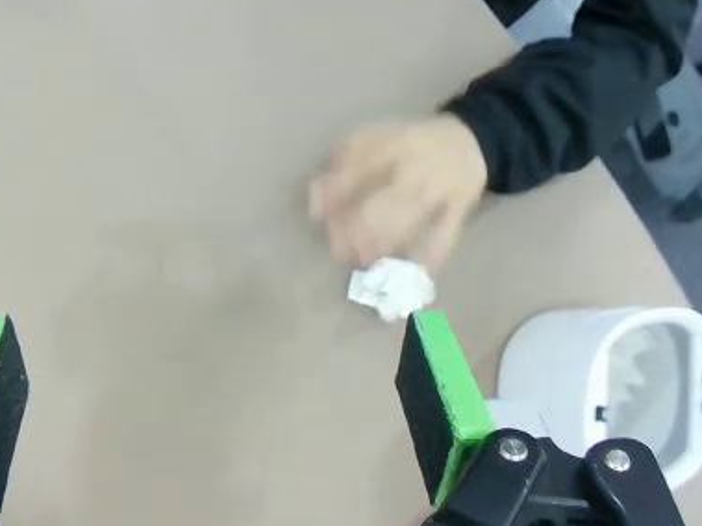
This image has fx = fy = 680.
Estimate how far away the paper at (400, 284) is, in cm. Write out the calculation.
Real size ≈ 5.7 cm
Opposite edges: (360, 303), (427, 272)
Size in the image = √((427 - 360)² + (303 - 272)²) = 74 px
Depth = focal length · real size / size in the image = 680 · 5.7 / 74 = 52.4 cm
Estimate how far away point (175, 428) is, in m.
0.478
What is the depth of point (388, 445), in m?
0.496
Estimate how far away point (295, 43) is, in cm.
54.5
